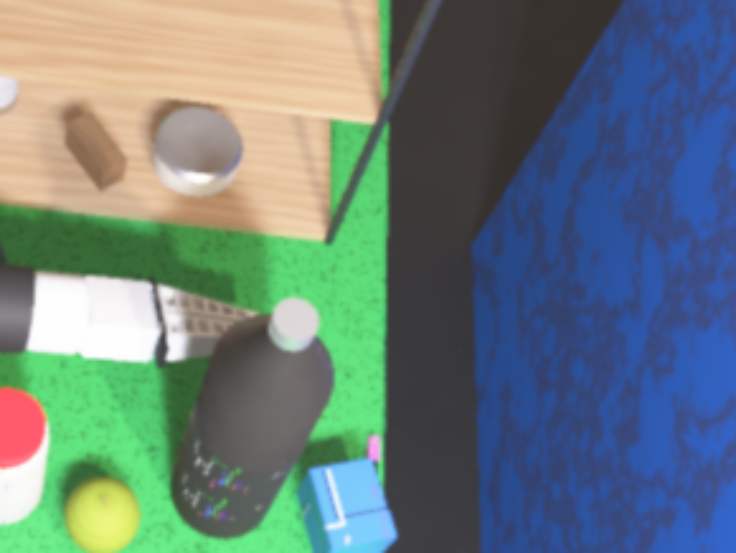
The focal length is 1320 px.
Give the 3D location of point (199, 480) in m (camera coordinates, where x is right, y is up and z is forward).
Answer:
(-0.129, -0.156, 1.013)

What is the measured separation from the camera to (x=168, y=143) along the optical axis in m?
1.22

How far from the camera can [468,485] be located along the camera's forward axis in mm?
2028

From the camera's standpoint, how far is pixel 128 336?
100.2 centimetres

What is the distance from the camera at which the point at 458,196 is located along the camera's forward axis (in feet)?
7.50

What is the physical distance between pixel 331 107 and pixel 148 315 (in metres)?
0.23

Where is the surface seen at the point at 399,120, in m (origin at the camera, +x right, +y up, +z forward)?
(0.056, 0.276, 2.336)

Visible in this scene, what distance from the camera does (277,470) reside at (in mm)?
974

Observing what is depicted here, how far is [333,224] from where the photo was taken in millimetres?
1226

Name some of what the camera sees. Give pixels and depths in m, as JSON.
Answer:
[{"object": "box", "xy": [346, 513], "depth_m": 1.073}, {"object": "jar", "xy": [3, 455], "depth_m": 0.944}, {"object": "bottle", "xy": [252, 419], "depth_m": 0.894}]

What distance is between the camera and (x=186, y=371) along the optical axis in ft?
3.80

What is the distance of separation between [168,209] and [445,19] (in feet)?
4.50

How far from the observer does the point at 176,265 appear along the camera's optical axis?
1.21m
